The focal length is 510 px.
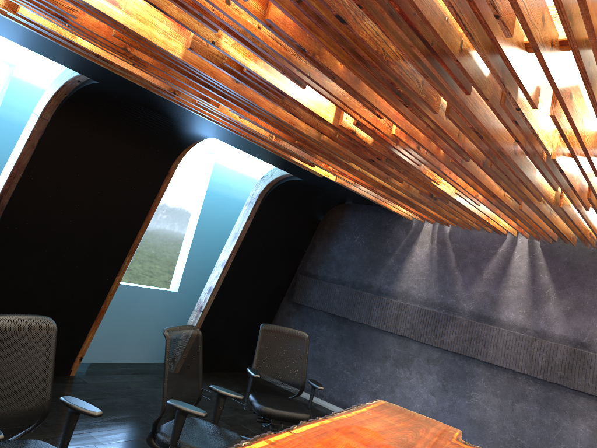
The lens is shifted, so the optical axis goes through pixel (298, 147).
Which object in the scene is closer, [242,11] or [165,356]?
[242,11]

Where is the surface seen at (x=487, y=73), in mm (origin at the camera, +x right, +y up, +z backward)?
(950, 369, -2567)

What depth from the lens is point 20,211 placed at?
5056 millimetres

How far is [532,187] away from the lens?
4209 millimetres

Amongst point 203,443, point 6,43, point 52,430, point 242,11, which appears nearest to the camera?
point 242,11

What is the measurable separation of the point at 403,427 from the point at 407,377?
115 inches

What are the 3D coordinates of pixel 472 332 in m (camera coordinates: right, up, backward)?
(2.28, -2.43, -6.69)

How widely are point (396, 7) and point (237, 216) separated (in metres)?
7.21

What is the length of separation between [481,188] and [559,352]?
2.97 m

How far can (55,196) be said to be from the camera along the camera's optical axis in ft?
17.2

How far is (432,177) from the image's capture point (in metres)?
4.63

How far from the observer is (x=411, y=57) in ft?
7.78

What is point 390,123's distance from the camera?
12.1 feet

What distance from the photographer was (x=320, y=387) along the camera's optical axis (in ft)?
16.4

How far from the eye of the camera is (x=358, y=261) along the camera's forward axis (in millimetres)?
8009

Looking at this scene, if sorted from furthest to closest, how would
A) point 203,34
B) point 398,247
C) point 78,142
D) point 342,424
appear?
point 398,247, point 78,142, point 342,424, point 203,34

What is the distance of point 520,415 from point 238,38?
591cm

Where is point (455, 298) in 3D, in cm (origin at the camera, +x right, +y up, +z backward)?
(214, -206, -698)

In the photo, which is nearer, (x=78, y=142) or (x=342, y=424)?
(x=342, y=424)

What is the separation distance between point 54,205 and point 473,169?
4120 millimetres

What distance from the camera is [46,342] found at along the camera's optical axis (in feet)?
10.1

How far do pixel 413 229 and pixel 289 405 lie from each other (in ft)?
11.4
